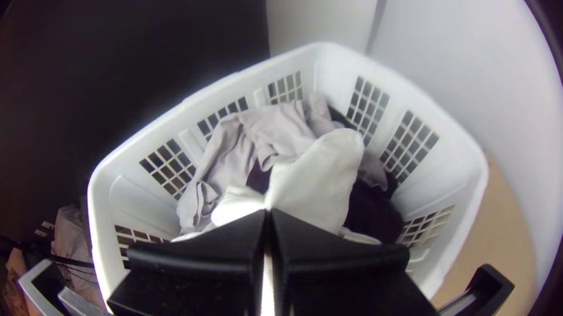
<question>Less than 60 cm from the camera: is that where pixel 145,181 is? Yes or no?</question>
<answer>Yes.</answer>
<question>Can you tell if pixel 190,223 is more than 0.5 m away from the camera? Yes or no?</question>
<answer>No.</answer>
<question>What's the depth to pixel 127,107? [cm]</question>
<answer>64.9 cm.</answer>
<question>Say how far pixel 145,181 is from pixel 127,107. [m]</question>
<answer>0.527 m.</answer>
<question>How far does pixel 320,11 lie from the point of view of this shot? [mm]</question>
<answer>528 mm.</answer>
